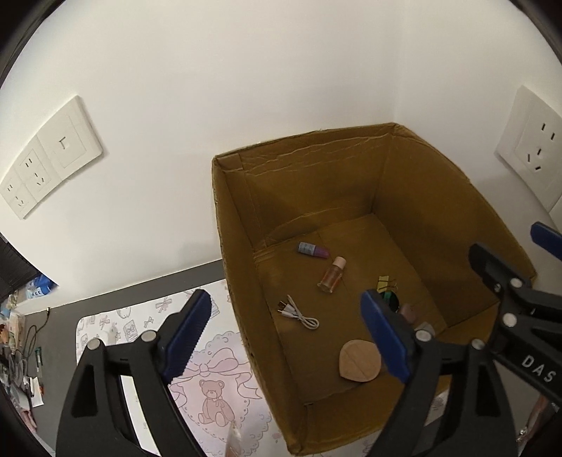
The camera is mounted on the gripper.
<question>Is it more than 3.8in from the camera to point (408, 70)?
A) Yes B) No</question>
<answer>A</answer>
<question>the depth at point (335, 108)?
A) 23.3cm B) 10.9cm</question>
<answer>A</answer>
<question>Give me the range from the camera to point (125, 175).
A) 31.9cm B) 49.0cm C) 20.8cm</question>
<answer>C</answer>
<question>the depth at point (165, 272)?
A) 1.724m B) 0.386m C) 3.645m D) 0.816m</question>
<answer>B</answer>
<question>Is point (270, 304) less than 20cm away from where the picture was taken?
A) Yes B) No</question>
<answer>B</answer>
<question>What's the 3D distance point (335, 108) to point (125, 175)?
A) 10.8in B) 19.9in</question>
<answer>A</answer>
